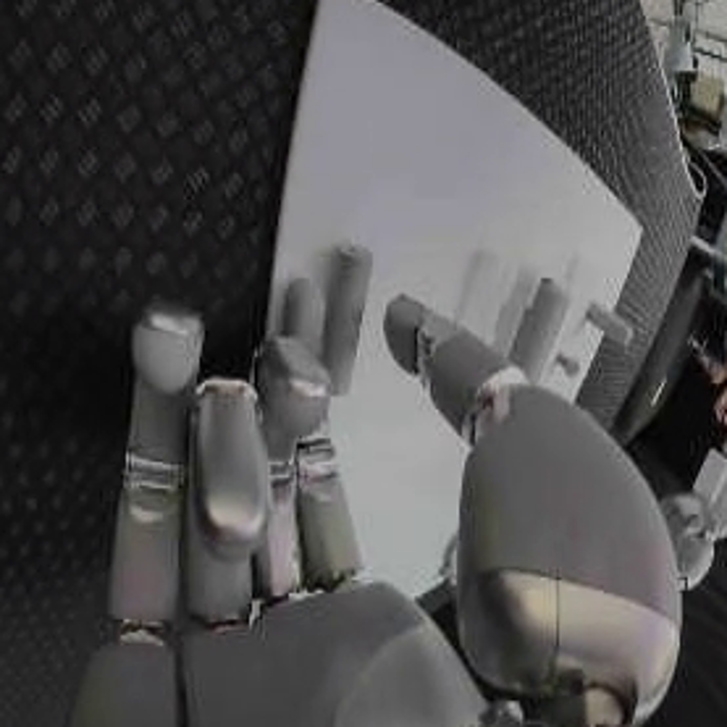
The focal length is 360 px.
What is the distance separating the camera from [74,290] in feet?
0.306

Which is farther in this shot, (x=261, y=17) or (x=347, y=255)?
(x=347, y=255)

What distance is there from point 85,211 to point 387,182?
10.9 centimetres

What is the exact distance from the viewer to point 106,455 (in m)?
0.120

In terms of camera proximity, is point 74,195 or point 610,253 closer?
point 74,195

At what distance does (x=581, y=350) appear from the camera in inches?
12.55

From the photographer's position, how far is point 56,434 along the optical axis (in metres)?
0.105

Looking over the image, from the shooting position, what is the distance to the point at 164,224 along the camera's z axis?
0.336ft

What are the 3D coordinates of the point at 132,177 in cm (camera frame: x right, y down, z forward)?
(-7.2, -4.7, 9.1)

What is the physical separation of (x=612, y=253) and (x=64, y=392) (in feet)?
1.292

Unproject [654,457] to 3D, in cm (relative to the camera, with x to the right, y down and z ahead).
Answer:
(204.4, 51.2, 194.6)

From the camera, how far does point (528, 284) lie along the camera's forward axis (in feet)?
0.710

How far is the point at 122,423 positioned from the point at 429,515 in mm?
236

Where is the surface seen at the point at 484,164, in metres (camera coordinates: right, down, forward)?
(0.058, -0.078, 0.156)

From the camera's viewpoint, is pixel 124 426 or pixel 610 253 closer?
pixel 124 426

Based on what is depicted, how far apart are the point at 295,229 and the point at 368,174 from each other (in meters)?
0.034

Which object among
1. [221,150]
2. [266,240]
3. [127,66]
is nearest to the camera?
[127,66]

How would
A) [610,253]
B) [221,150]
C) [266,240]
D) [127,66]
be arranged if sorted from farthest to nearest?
1. [610,253]
2. [266,240]
3. [221,150]
4. [127,66]

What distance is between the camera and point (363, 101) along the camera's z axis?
11.5cm

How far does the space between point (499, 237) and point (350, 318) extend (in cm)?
10.2

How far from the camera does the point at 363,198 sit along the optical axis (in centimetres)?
13.2

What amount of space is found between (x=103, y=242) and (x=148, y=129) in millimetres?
32

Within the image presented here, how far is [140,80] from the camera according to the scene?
80mm
